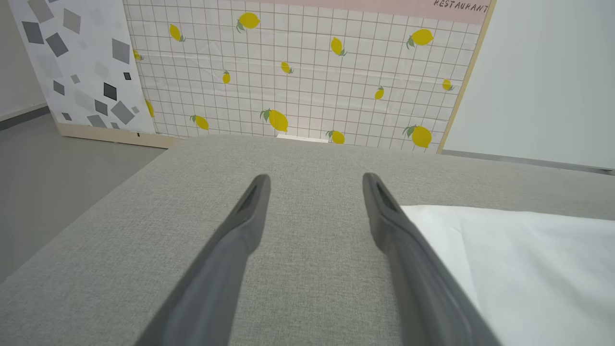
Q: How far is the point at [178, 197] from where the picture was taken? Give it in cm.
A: about 29.9 cm
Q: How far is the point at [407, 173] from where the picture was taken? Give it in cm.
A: about 36.7 cm
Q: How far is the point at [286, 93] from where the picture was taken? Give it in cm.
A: about 90.8 cm
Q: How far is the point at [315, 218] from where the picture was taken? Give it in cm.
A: about 26.8 cm
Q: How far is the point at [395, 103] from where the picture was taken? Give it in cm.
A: about 88.9 cm
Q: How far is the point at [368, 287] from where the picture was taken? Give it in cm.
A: about 20.4 cm
